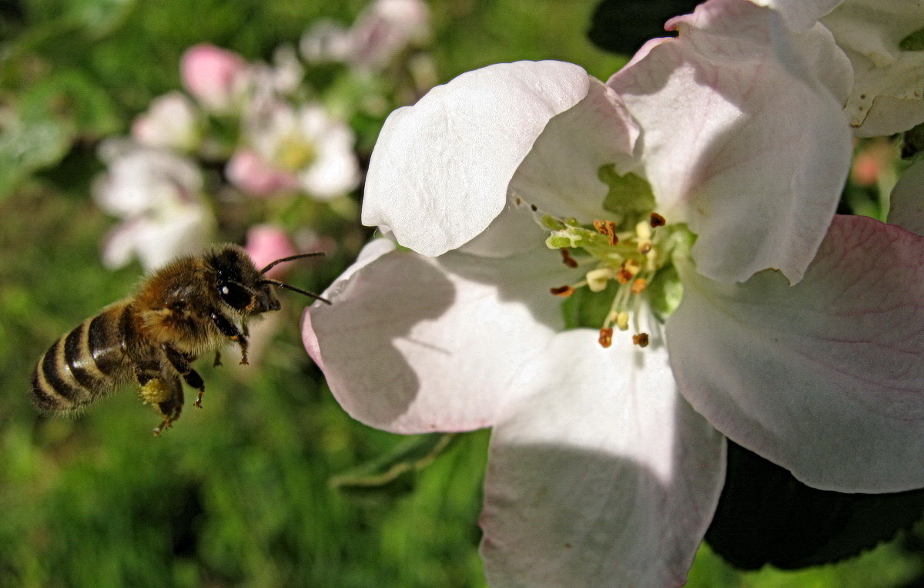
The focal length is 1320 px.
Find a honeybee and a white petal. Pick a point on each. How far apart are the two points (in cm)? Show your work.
Honeybee: at (159, 333), depth ≈ 7.5 cm
White petal: at (433, 336), depth ≈ 6.7 cm
Offset in the image plane ≈ 1.6 cm
Depth offset = 7.5 - 6.7 = 0.8 cm
Straight-line distance = sqrt(offset in the image plane^2 + depth offset^2) = sqrt(1.6^2 + 0.8^2) = 1.8 cm
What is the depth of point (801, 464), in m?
0.059
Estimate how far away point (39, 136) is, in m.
0.093
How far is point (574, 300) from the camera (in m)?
0.070
